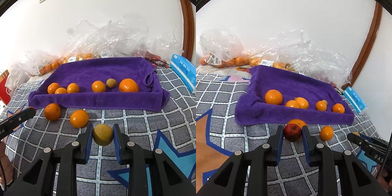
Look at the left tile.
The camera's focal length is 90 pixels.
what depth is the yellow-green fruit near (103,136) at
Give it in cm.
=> ~9.8 cm
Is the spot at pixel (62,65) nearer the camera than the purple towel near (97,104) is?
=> no
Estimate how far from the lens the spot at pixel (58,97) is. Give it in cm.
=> ~19.9 cm
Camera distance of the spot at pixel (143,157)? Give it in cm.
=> ~5.3 cm
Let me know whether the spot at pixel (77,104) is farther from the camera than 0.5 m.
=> no
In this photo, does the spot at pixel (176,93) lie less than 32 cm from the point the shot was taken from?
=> yes
